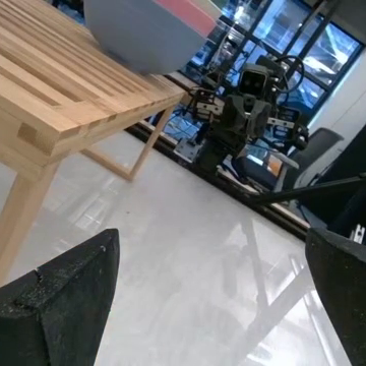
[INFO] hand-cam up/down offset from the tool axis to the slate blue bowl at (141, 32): Up 90 mm
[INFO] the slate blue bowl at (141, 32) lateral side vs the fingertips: Left
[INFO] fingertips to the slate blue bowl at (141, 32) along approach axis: 282 mm
